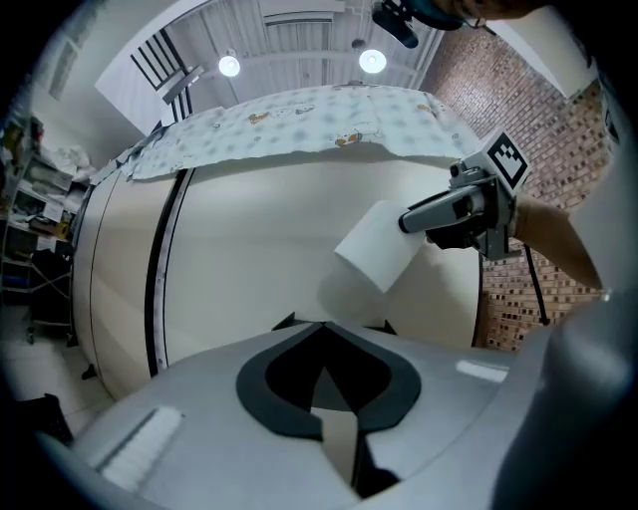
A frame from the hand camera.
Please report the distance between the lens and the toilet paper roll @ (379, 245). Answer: 173 millimeters.
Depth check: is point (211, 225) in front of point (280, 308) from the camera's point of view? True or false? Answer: False.
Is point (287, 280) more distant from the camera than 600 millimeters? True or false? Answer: False.
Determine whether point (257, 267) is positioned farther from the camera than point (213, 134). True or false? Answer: False.
